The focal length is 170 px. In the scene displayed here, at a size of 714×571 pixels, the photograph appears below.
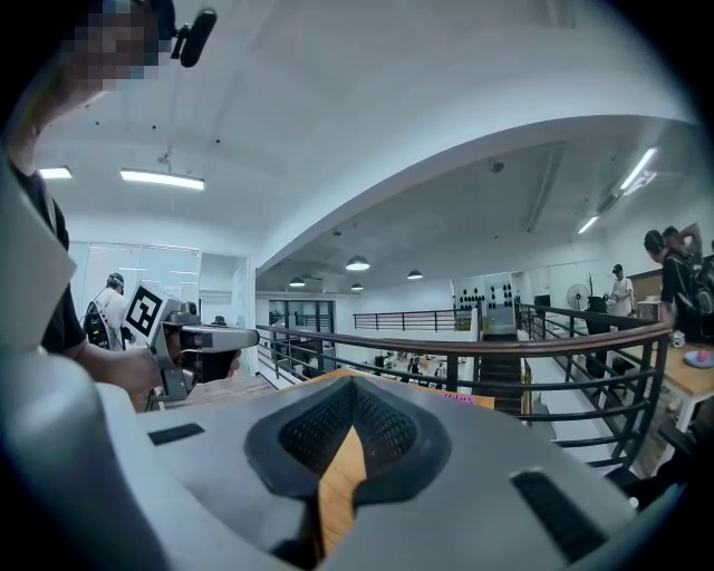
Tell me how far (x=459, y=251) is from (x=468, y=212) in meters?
1.966

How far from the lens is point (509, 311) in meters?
4.720

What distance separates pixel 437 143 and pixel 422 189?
228.9cm

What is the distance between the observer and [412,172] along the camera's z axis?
0.995 meters

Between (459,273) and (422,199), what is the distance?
3429 mm

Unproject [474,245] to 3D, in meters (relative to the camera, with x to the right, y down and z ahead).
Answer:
(3.785, -1.521, 4.705)

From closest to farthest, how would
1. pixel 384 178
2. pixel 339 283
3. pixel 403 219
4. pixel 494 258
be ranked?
pixel 384 178
pixel 403 219
pixel 494 258
pixel 339 283

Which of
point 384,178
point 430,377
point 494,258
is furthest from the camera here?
point 494,258

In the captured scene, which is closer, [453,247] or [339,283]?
[453,247]

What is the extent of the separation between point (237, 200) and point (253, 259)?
119.5cm

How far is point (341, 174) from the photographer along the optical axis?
1.438m

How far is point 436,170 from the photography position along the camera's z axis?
949 mm

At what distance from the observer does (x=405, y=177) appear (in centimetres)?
105.4

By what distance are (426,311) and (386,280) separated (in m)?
2.027

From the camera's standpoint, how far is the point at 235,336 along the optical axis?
0.615 feet

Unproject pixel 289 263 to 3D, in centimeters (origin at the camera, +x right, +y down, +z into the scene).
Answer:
(-235.6, -101.9, 559.9)

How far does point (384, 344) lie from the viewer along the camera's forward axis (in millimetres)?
1123

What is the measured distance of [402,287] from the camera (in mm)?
6852

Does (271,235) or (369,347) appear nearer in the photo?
(369,347)

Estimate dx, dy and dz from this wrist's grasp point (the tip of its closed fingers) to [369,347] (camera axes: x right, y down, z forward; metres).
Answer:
(0.100, 0.349, 1.105)

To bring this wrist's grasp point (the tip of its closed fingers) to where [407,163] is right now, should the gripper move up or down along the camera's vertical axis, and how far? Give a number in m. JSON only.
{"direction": "up", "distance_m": 0.937}

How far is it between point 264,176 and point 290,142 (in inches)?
31.70

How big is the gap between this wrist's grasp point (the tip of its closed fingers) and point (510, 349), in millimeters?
937

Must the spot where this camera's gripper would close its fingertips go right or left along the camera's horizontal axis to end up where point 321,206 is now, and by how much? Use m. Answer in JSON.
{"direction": "left", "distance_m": 0.358}

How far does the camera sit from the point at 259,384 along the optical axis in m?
2.448

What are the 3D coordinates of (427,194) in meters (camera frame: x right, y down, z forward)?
(1.392, -1.944, 2.915)

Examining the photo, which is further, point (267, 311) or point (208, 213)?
point (267, 311)
